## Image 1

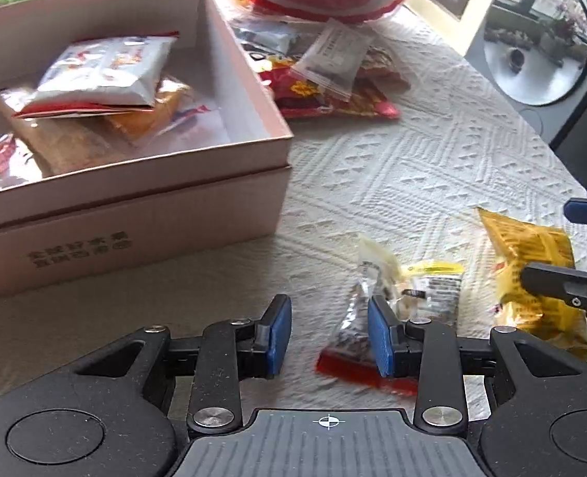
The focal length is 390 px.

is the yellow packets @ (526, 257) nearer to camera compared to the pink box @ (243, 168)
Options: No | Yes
No
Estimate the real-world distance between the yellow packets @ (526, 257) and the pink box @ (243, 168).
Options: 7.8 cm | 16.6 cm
16.6 cm
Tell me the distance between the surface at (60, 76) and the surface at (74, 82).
1.6 cm
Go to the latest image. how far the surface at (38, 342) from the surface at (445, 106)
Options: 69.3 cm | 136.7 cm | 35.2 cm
35.2 cm
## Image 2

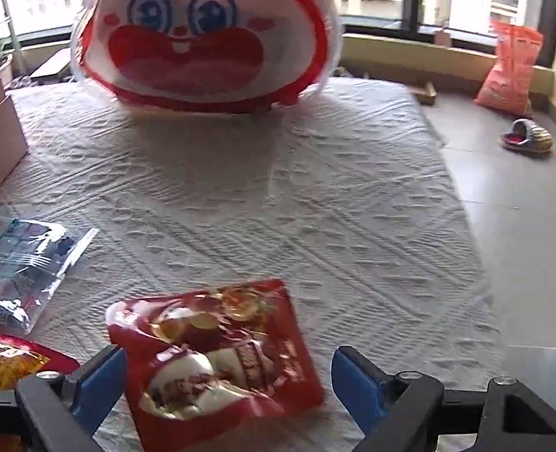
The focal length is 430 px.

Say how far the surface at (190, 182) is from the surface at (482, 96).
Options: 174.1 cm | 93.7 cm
174.1 cm
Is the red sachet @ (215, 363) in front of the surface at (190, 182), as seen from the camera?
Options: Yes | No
Yes
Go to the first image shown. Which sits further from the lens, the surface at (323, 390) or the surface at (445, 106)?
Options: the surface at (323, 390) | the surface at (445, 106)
the surface at (445, 106)
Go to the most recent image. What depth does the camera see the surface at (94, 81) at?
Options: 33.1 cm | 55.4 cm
33.1 cm
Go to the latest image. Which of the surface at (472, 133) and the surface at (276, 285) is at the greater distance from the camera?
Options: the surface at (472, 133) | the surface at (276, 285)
the surface at (472, 133)
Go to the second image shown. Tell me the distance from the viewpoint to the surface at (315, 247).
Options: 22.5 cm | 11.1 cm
22.5 cm
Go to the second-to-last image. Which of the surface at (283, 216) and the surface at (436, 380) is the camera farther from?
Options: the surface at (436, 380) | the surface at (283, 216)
the surface at (283, 216)
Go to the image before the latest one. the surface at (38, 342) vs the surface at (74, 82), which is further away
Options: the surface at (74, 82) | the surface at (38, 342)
the surface at (74, 82)
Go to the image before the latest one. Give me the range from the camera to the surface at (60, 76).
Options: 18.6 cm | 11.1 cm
18.6 cm
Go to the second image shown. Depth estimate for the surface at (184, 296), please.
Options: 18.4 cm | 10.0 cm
18.4 cm
